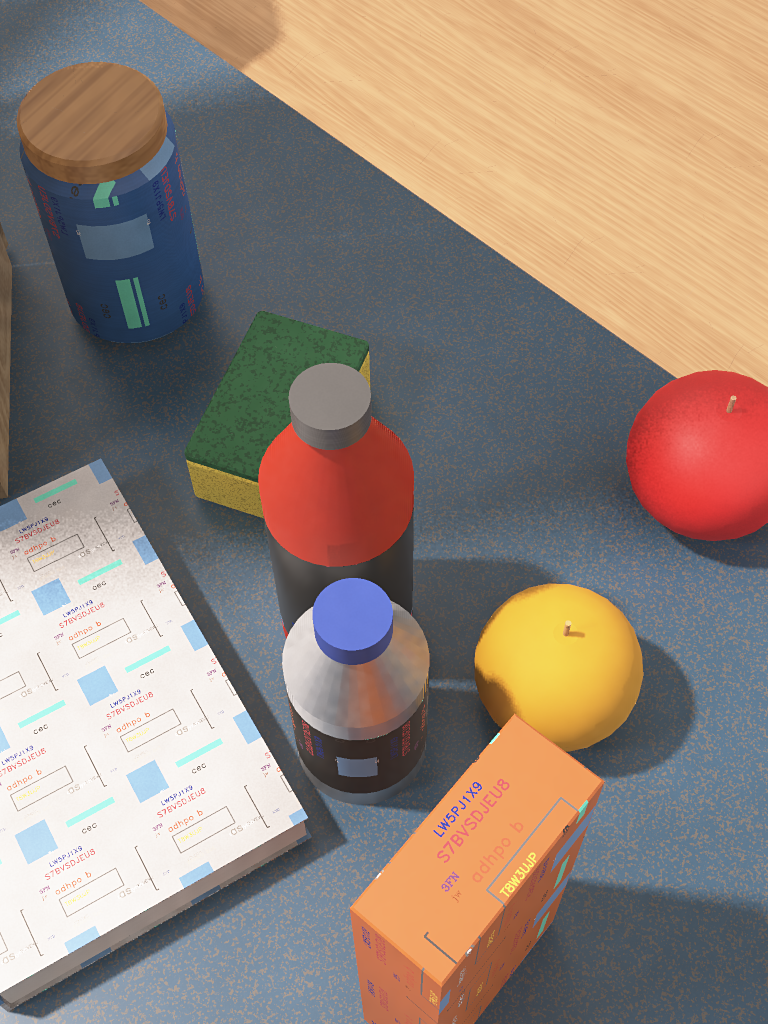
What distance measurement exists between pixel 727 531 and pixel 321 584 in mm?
200

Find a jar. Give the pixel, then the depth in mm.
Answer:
(112, 200), 644 mm

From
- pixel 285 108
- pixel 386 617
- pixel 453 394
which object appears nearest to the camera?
pixel 386 617

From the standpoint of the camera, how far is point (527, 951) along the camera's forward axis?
0.569 m

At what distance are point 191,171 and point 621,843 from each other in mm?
455

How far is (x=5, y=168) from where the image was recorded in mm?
809

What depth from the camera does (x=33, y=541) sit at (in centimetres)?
65.0

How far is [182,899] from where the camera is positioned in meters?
0.583

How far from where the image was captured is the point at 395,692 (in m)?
0.531

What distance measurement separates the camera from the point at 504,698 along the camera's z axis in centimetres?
58.3

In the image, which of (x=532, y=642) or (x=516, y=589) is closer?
(x=532, y=642)

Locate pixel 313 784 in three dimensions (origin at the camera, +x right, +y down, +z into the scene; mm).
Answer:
(-32, 122, 616)

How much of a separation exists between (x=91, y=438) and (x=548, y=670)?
0.919ft

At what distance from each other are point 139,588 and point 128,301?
0.525ft

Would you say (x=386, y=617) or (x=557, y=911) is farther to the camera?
(x=557, y=911)

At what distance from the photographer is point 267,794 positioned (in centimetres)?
58.6

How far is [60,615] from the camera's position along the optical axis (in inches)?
24.81

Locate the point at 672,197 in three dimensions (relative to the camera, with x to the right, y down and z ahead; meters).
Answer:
(0.416, -0.453, 1.986)
